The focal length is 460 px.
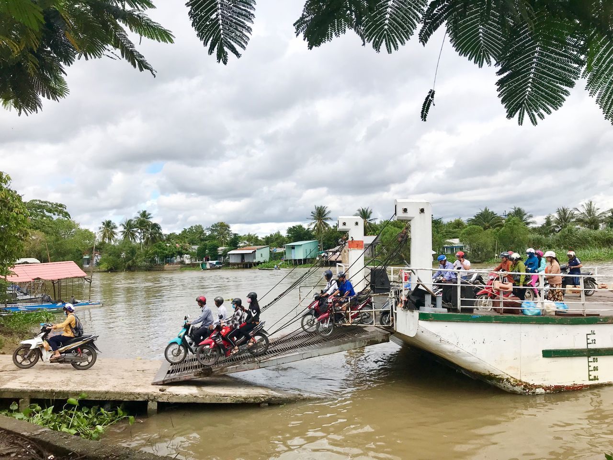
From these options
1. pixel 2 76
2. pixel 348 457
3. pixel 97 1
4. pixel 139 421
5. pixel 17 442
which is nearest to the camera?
pixel 97 1

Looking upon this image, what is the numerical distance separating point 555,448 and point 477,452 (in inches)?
39.8

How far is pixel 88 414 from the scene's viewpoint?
6.85 m

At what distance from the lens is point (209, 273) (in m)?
57.6

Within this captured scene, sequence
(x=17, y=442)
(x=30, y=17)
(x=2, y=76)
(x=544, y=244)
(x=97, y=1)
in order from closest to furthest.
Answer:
(x=30, y=17) < (x=97, y=1) < (x=2, y=76) < (x=17, y=442) < (x=544, y=244)

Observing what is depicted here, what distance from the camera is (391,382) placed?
914cm

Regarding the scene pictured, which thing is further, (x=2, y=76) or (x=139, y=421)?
(x=139, y=421)

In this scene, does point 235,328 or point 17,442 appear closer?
point 17,442

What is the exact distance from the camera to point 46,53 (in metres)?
2.31

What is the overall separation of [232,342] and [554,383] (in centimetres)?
549

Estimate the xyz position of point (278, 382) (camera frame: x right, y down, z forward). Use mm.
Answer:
(-566, 3022, 9203)

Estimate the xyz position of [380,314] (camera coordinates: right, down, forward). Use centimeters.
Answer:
(150, 171, 938)

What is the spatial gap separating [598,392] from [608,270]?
2293cm

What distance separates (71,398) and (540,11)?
283 inches

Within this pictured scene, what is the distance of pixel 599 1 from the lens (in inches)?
43.8

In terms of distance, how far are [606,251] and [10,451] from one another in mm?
35130

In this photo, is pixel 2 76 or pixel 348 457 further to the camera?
pixel 348 457

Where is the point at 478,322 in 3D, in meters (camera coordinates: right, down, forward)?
(2.77, 1.49, 7.48)

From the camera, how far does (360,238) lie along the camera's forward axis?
11531 mm

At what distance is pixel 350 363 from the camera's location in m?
10.9

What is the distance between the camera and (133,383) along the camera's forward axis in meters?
7.54

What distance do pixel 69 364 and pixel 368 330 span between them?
19.2ft

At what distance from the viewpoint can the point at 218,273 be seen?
57.0 meters
